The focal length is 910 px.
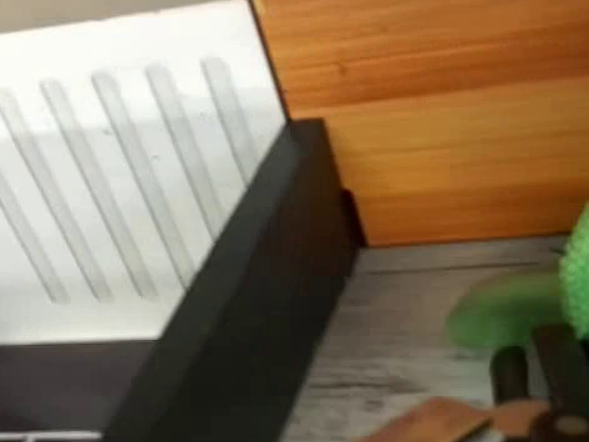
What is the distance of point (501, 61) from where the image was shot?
0.240 metres

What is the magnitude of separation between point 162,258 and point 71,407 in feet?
0.202

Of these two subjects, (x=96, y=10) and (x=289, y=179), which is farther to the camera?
(x=96, y=10)

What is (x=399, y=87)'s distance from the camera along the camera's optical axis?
0.256 m

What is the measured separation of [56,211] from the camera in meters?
0.328

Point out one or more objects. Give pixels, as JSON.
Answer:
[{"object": "dark post", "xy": [188, 423]}]

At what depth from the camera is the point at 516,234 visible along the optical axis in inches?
10.46

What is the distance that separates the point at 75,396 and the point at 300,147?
135 mm

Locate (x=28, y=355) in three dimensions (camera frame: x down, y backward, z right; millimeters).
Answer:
(52, -365, -99)

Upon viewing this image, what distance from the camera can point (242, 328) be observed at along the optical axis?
223 millimetres

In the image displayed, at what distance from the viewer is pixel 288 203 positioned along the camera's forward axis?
0.810 feet

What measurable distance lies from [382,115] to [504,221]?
47 mm

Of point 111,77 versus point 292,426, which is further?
point 111,77

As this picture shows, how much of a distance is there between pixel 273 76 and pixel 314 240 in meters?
0.050

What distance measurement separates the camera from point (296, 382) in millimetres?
243

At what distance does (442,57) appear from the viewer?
0.246 metres

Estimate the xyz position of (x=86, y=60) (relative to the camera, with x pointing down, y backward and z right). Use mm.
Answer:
(-47, -289, -60)

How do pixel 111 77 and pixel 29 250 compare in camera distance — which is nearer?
pixel 111 77
